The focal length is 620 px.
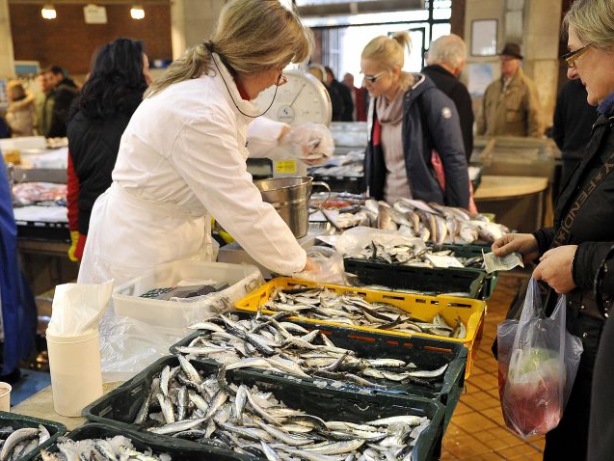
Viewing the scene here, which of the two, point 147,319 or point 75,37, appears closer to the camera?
point 147,319

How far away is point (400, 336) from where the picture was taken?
1915 mm

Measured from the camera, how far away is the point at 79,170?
397 cm

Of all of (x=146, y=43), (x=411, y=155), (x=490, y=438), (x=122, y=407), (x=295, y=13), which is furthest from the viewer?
(x=146, y=43)

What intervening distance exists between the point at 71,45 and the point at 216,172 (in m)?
15.4

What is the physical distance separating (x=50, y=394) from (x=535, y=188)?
18.4ft

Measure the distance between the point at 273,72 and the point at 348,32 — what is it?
1032 cm

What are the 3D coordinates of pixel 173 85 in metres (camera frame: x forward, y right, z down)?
(2.35, -0.51, -0.55)

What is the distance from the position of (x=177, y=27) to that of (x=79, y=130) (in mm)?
7708

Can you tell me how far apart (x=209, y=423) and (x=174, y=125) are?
1116 mm

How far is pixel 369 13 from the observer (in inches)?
446

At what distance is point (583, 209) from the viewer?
1.87 metres

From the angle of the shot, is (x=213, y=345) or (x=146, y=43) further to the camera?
(x=146, y=43)

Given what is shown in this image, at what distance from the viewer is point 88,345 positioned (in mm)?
1641

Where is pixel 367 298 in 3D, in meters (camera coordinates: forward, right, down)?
(2.40, 0.24, 0.26)

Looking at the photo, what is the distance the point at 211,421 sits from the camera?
156cm

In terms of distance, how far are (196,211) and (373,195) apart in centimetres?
212

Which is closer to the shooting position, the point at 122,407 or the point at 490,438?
the point at 122,407

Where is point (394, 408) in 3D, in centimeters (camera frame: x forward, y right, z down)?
(156, 22, 45)

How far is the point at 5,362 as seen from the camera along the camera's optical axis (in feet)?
13.4

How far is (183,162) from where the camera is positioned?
2.24 m

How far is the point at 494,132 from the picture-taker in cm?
874

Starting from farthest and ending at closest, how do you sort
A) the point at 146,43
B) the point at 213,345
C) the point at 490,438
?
the point at 146,43 > the point at 490,438 > the point at 213,345
